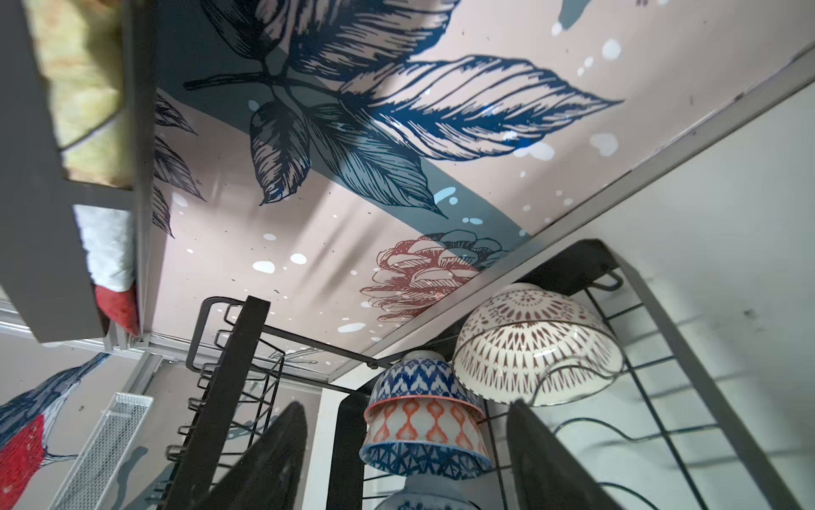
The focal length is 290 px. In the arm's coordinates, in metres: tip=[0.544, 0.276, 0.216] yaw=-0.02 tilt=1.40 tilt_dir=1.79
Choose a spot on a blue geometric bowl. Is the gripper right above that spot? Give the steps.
Blue geometric bowl: pixel (423, 459)
Going straight down, the gripper lands at: (654, 482)
Error right in the picture: about -0.153 m
Error up in the picture: about 0.031 m
Picture right, in the arm's axes = (cos(yaw), sin(yaw)) = (cos(-0.02), sin(-0.02)) = (1.000, -0.020)
Picture up, in the arm's axes = (-sin(yaw), cos(yaw)) = (0.020, 1.000)
Move = error right * picture right + error up * picture up = -0.153 * (1.000, -0.020) + 0.031 * (0.020, 1.000) = (-0.152, 0.034) m
New position = tip + move = (0.544, 0.276) + (-0.152, 0.034) = (0.392, 0.310) m
Distance to move = sqrt((-0.152)^2 + 0.034^2) = 0.156 m
Lined up (within 0.02 m)? 0.156 >= 0.02, so no
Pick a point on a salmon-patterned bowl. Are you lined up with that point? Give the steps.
Salmon-patterned bowl: pixel (423, 426)
Going straight down, the gripper lands at: (654, 482)
Error right in the picture: about -0.112 m
Error up in the picture: about 0.041 m
Picture right, in the arm's axes = (cos(yaw), sin(yaw)) = (cos(-0.02), sin(-0.02)) = (1.000, -0.020)
Picture up, in the arm's axes = (-sin(yaw), cos(yaw)) = (0.020, 1.000)
Move = error right * picture right + error up * picture up = -0.112 * (1.000, -0.020) + 0.041 * (0.020, 1.000) = (-0.111, 0.043) m
New position = tip + move = (0.544, 0.276) + (-0.111, 0.043) = (0.433, 0.319) m
Distance to move = sqrt((-0.111)^2 + 0.043^2) = 0.119 m
Lined up (within 0.02 m)? 0.119 >= 0.02, so no
